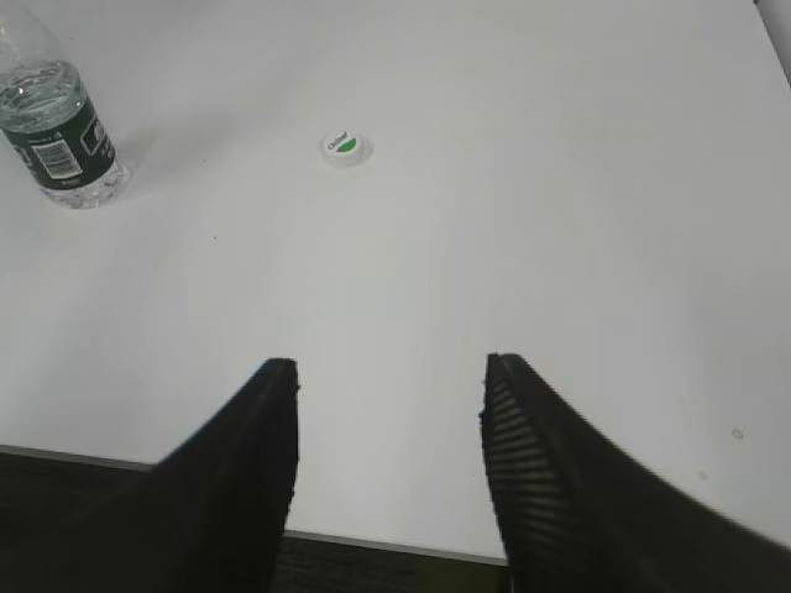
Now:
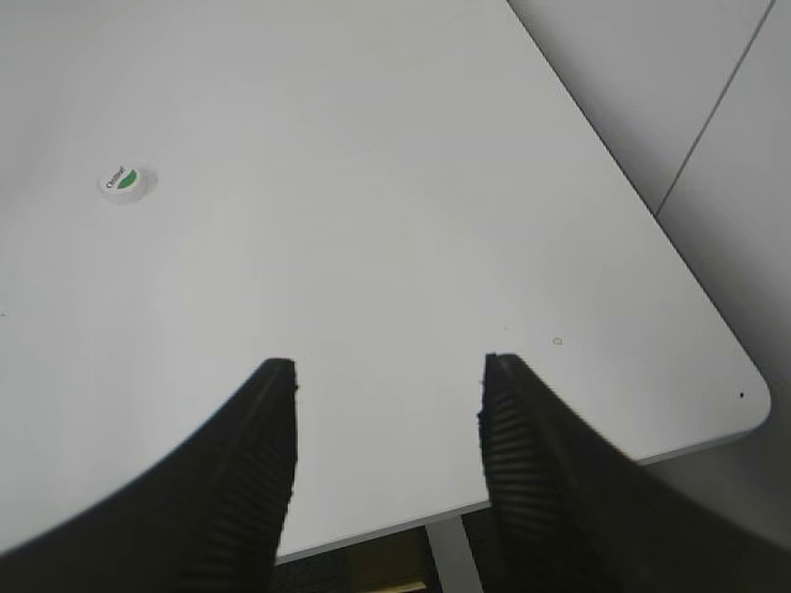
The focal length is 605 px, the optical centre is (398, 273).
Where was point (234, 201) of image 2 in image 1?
[433, 190]
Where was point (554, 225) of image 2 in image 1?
[767, 306]
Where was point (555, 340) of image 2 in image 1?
[733, 430]
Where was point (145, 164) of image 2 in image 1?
[362, 134]
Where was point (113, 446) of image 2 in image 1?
hidden
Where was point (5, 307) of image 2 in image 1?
[218, 229]
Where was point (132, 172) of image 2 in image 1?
[353, 139]
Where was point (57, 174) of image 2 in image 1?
[289, 126]
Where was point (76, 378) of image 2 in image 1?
[256, 309]
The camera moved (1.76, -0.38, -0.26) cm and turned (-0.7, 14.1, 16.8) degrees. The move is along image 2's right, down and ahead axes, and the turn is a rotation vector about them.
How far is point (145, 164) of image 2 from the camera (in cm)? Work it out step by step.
Match in image 1: (362, 134)
Lens distortion: small
Corrected for the turn = (362, 134) rotated by (0.7, -14.1, -16.8) degrees = (166, 158)
Shift in x = 166 - 145 = 21 px
Pixels from centre = 166 - 398 = -232 px
Depth = (focal length × move right - pixels from centre × move ahead) / shift = (605 × 1.76 - (-232) × (-0.26)) / 21 = (1064.8 - 60.32) / 21 = 1004.48 / 21 = 47.8 cm
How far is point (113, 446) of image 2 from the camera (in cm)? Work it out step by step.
Match in image 1: hidden, so can't triangulate
Estimated depth ≈ 34.6 cm
